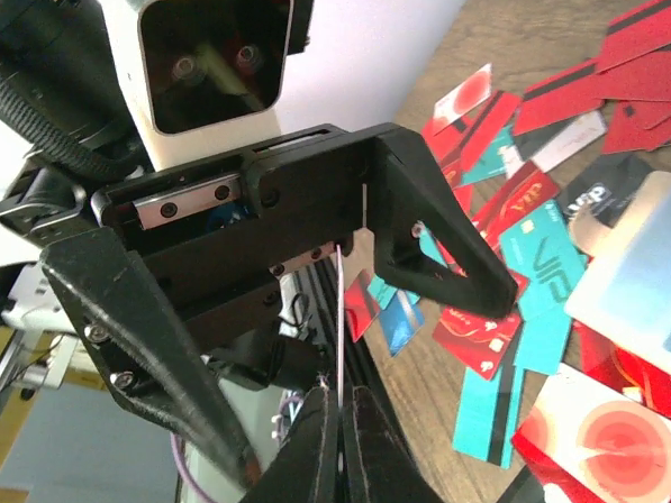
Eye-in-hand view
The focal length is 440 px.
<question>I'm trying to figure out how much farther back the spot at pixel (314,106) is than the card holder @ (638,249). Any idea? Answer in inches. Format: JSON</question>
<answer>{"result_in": 17.1}</answer>
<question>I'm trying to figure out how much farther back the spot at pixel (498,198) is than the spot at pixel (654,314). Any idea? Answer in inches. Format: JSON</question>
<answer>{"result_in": 6.2}</answer>
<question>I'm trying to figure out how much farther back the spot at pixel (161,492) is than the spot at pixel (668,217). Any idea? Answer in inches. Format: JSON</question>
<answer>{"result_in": 113.5}</answer>
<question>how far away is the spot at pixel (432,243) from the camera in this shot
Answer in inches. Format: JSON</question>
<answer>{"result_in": 17.8}</answer>
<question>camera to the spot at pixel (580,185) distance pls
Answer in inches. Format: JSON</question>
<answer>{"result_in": 12.8}</answer>
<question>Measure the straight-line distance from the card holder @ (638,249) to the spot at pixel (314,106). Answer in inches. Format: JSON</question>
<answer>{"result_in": 21.1}</answer>
